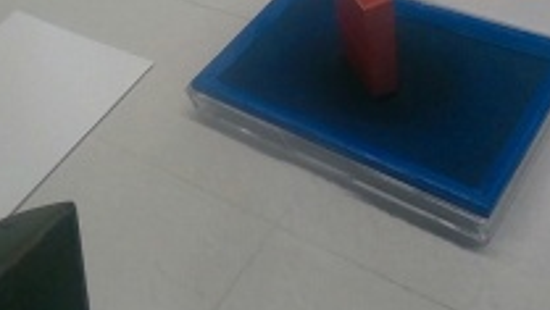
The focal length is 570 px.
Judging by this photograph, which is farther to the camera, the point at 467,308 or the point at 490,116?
the point at 490,116

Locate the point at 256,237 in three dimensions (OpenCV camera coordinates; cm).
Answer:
(-0.6, 3.1, 21.1)

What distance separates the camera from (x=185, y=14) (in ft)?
0.990

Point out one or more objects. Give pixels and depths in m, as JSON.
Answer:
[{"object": "small red block", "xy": [364, 22], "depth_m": 0.193}]

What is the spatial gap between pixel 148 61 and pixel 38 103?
56 millimetres

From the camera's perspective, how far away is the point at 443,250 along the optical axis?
0.191 m

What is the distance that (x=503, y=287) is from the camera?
179 mm

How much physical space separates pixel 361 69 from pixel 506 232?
0.265 feet

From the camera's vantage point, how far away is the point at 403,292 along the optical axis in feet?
0.609

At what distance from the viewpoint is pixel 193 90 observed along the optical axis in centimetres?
24.4

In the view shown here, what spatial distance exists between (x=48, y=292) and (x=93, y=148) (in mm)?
185

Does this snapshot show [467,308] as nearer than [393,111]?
Yes

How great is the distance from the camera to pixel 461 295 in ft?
0.591

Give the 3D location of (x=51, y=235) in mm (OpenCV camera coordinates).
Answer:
(-31, 11, 81)

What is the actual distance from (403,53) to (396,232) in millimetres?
76

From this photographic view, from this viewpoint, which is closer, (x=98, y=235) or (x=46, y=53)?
(x=98, y=235)

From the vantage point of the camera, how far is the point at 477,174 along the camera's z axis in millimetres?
189

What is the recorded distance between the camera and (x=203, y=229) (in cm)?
21.8
